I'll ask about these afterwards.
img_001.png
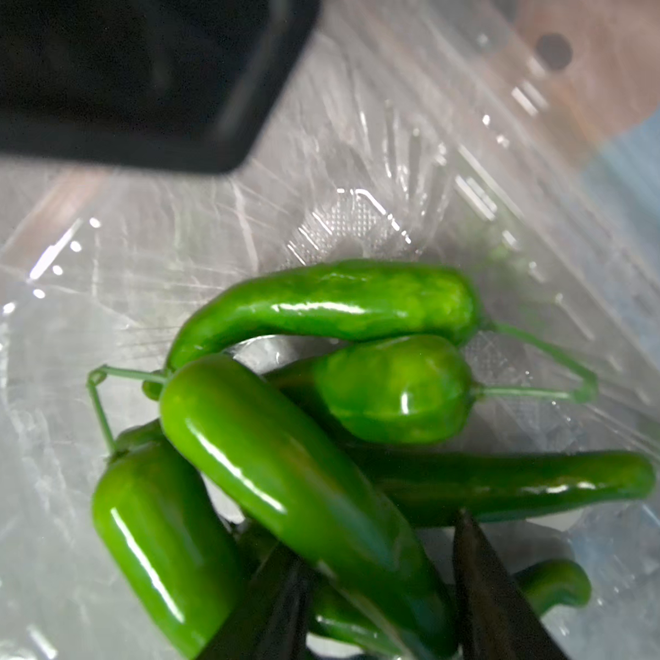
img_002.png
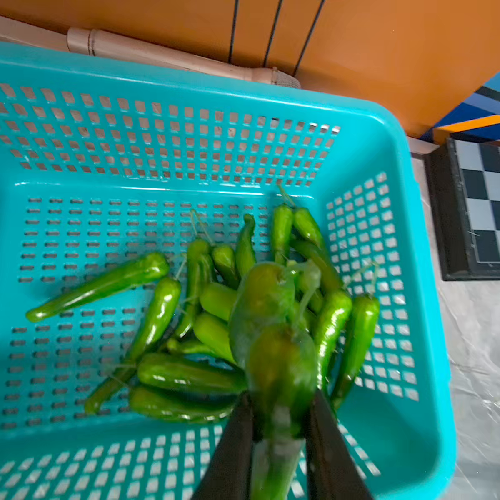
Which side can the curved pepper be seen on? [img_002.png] right
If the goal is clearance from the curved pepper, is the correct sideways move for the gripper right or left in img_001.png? right
